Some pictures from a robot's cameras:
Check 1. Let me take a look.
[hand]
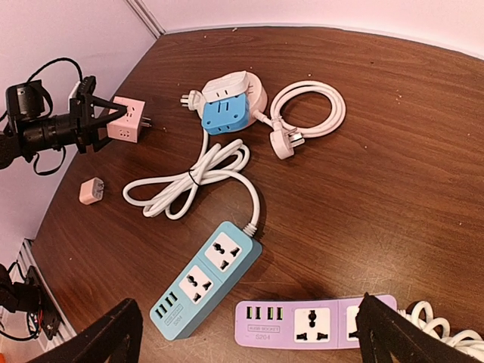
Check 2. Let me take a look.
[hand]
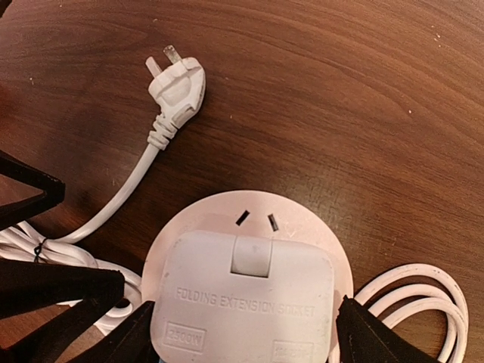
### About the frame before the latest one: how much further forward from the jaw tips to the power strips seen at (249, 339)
7.7cm.

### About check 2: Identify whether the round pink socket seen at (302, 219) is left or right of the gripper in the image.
Right.

